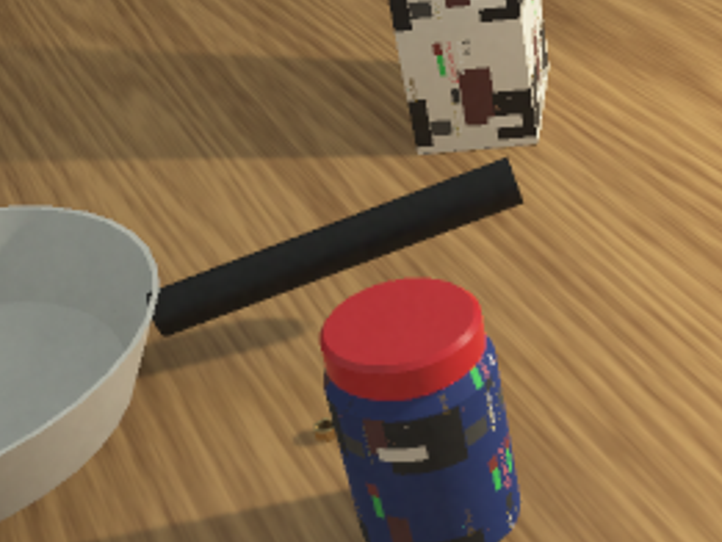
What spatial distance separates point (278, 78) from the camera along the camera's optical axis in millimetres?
935

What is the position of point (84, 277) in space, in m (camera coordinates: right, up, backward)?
(-0.138, -0.004, -0.720)

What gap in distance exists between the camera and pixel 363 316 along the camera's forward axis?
1.634 ft

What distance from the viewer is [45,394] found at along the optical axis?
0.664 m

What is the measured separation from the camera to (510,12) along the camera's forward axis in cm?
75.1

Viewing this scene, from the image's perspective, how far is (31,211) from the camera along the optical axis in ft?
2.418

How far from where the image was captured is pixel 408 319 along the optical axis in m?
0.491

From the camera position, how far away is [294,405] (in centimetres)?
62.5

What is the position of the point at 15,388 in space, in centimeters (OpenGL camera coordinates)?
(-16.2, -5.6, -67.3)

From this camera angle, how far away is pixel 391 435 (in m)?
0.481

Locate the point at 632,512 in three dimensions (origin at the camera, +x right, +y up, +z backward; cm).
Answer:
(10.2, -9.1, -52.4)

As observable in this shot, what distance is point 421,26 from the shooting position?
0.763 metres
